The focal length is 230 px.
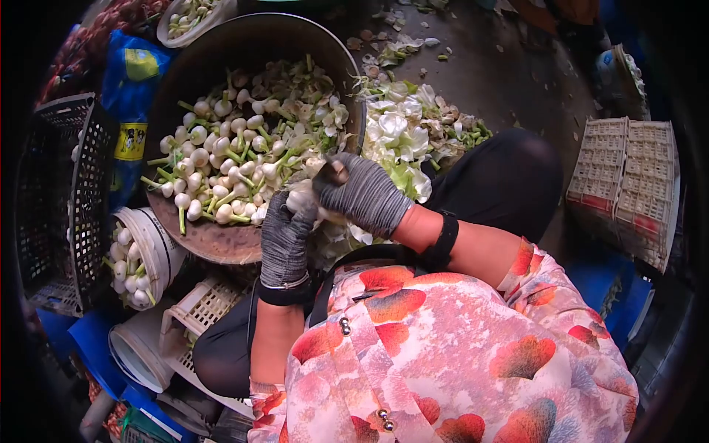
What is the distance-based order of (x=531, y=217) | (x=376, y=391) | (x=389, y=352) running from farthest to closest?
1. (x=531, y=217)
2. (x=389, y=352)
3. (x=376, y=391)

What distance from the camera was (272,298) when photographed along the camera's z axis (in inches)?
10.55

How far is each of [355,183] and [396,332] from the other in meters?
0.161

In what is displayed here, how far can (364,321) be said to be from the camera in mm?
201

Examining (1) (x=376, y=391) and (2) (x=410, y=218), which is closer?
(1) (x=376, y=391)

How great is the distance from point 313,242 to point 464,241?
42.1cm

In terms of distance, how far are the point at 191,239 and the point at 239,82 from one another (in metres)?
0.487

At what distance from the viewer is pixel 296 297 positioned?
298mm

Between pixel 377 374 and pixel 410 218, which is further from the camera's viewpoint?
pixel 410 218

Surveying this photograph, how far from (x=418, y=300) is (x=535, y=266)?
16.7 cm

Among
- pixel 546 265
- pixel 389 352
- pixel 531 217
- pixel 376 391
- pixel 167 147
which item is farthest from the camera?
pixel 167 147

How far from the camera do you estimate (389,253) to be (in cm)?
34.1

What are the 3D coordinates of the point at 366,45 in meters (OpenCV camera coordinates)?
(0.031, -0.558, 0.539)

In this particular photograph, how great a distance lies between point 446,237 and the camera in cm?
24.9

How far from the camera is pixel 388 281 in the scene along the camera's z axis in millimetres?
276

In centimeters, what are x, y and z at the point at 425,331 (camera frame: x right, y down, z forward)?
(5.8, 8.9, 17.2)

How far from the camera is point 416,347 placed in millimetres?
162

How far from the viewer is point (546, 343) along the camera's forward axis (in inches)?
4.41

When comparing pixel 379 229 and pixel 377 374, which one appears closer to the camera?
pixel 377 374

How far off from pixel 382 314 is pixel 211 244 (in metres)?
0.507

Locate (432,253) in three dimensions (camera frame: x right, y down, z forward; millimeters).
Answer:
(92, 34, 263)

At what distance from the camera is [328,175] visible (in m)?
0.260

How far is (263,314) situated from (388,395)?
202 millimetres
